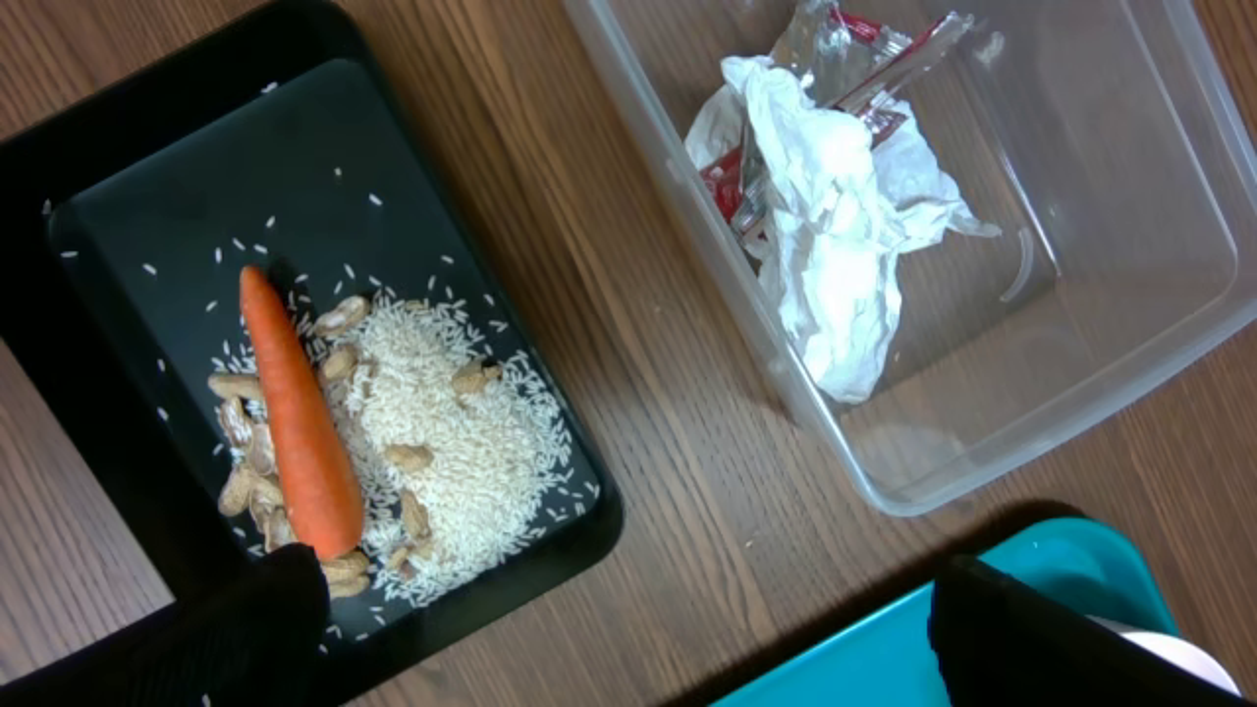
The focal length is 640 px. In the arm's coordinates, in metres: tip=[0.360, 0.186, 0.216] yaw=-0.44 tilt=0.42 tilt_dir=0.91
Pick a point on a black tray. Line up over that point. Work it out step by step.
Black tray: at (154, 175)
Going straight down, the gripper lands at: (586, 404)
Error right in the image ≈ -0.200 m
Error up in the image ≈ 0.106 m
Image right, in the arm's axes = (cos(yaw), sin(yaw)) = (cos(-0.44), sin(-0.44)) = (0.905, -0.426)
Image up, in the arm's axes = (-sin(yaw), cos(yaw)) = (0.426, 0.905)
Move = error right × image right + error up × image up = -0.200 × (0.905, -0.426) + 0.106 × (0.426, 0.905) = (-0.136, 0.181) m
New position = tip + move = (0.360, 0.186) + (-0.136, 0.181) = (0.224, 0.367) m
Length of the move = √((-0.136)² + 0.181²) = 0.226 m
Already lined up (within 0.02 m)? 0.226 ≥ 0.02, so no
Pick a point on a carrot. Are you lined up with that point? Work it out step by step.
Carrot: at (311, 460)
Going straight down, the gripper lands at: (586, 404)
Error right in the image ≈ -0.122 m
Error up in the image ≈ -0.022 m
Image right, in the arm's axes = (cos(yaw), sin(yaw)) = (cos(-0.44), sin(-0.44)) = (0.905, -0.426)
Image up, in the arm's axes = (-sin(yaw), cos(yaw)) = (0.426, 0.905)
Move = error right × image right + error up × image up = -0.122 × (0.905, -0.426) + (-0.022) × (0.426, 0.905) = (-0.120, 0.032) m
New position = tip + move = (0.360, 0.186) + (-0.120, 0.032) = (0.240, 0.218) m
Length of the move = √((-0.120)² + 0.032²) = 0.124 m
Lined up (within 0.02 m)? 0.124 ≥ 0.02, so no
